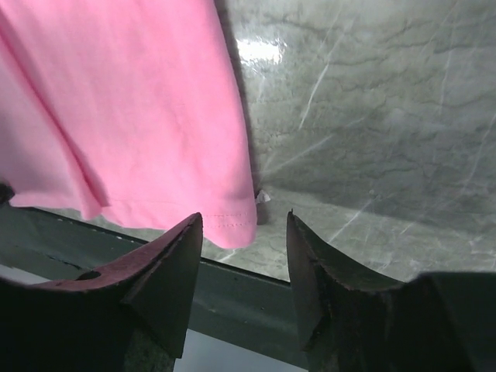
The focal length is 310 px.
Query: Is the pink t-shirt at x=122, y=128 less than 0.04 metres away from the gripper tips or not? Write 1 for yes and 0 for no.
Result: 0
